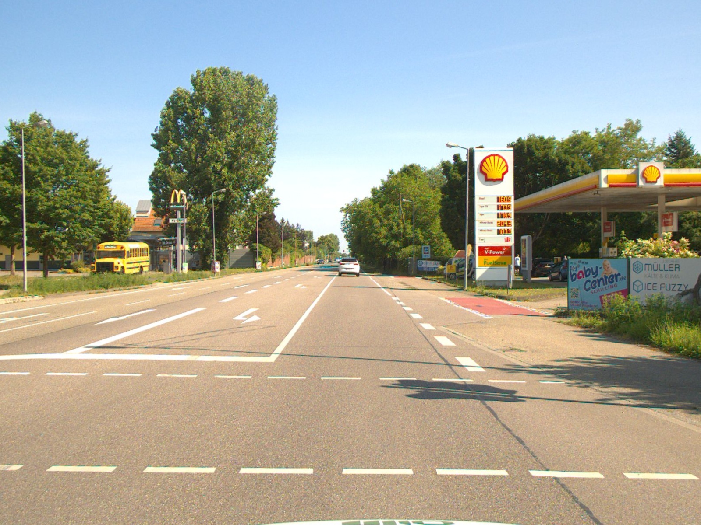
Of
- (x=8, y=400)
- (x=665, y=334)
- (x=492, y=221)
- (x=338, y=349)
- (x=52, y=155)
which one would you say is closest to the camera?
(x=8, y=400)

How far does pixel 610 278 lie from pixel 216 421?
49.2 feet

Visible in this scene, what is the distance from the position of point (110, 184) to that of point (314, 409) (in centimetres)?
4100

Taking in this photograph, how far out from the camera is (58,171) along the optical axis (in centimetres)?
4104

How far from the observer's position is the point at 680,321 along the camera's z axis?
43.9 feet

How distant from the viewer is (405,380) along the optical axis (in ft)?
29.0

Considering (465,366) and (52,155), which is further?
(52,155)

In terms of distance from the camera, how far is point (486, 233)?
122 feet

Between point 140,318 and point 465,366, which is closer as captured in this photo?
point 465,366

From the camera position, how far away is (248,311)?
19799 millimetres

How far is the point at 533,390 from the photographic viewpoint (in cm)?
857

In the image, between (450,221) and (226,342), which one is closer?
(226,342)

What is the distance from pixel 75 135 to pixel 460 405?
40756mm

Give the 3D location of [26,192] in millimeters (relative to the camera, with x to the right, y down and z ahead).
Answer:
(-18455, -3787, 40481)

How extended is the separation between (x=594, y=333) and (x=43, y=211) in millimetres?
35310

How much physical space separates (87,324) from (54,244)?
27.2 metres

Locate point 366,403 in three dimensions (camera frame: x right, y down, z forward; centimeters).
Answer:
(17, 142, 745)

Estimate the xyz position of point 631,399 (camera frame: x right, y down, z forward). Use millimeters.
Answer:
(3181, 1481, 7972)

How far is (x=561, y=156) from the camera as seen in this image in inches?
2512

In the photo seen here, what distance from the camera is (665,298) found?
15810mm

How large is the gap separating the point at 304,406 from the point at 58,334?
901 cm

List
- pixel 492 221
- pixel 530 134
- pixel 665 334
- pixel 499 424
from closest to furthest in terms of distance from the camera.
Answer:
1. pixel 499 424
2. pixel 665 334
3. pixel 492 221
4. pixel 530 134

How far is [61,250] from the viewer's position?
137 feet
